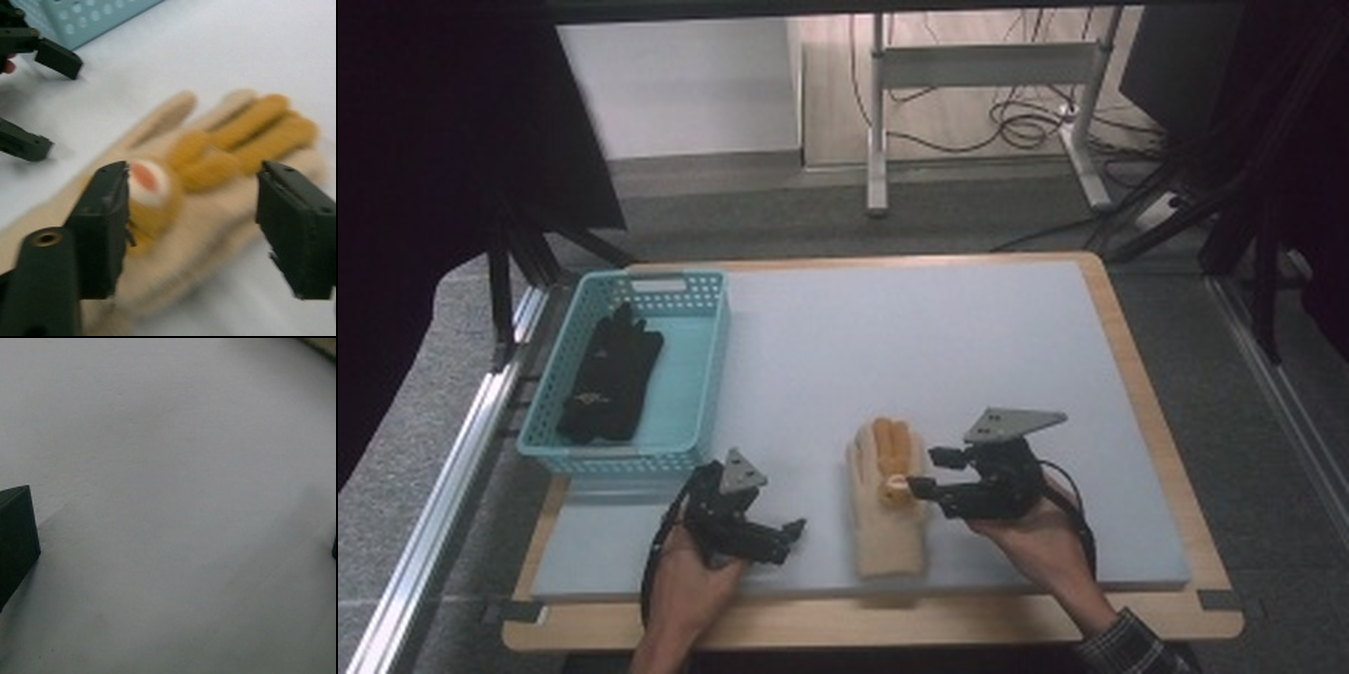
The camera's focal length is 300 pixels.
From the lens, the point at (115,551) is about 9.8 cm away.
Along the camera's viewing axis, the point at (300,415) is 12.4 cm out.
The depth of the point at (202,363) is 13.4 cm.
Going straight from the point at (202,363) to the point at (115,551) covers 9.1 cm.
The image puts the point at (38,481) at a depth of 10.7 cm.
